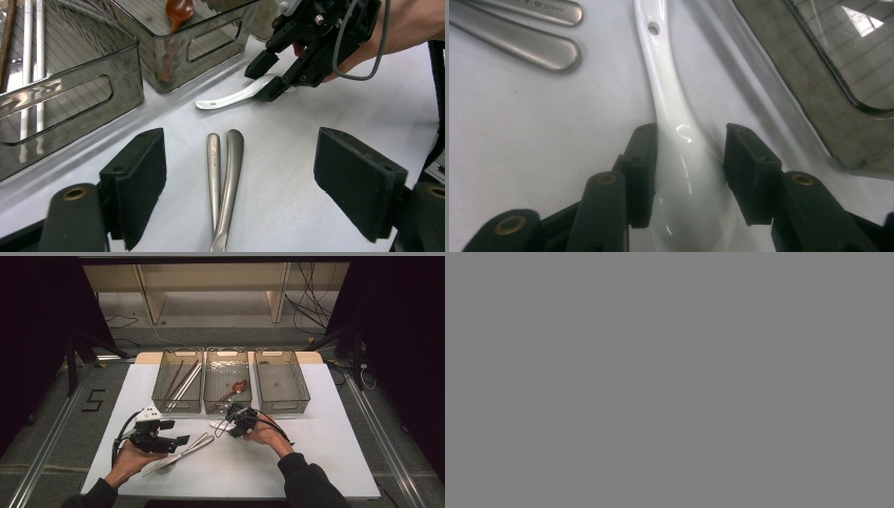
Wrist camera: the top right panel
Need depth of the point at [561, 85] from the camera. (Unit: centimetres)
Estimated at 11.2 centimetres.
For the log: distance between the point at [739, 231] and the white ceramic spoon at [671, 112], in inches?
They're about 2.5 inches apart.
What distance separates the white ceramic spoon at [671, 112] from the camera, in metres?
Somewhere near 0.098 metres.
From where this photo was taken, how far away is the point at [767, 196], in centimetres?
About 6.8 centimetres.
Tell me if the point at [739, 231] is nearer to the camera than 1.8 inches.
no
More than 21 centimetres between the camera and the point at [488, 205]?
no
